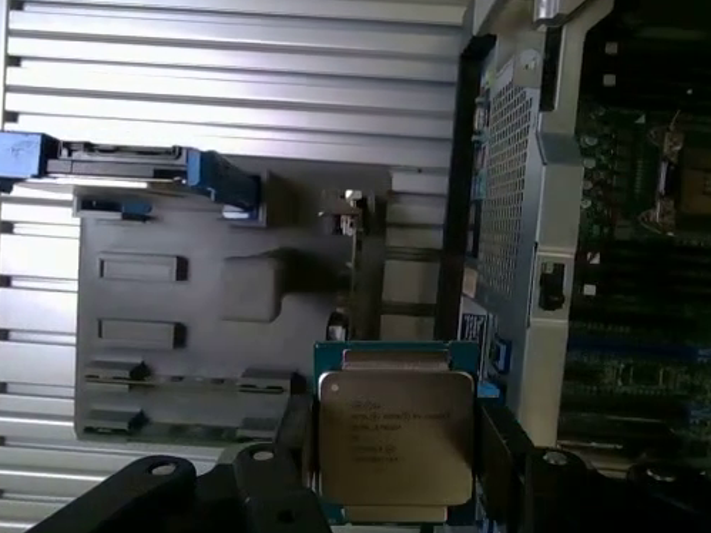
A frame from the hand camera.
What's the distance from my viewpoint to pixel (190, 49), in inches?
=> It's roughly 15in from the lens.
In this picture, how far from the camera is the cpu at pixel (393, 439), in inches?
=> It's about 5in away.
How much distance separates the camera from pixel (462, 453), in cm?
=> Pixel (462, 453) sits about 14cm away.
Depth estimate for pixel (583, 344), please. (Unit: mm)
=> Around 386mm.
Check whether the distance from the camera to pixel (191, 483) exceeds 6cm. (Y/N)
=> Y.
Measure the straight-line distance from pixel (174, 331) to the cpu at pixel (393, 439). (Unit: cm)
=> Somewhere around 28cm.
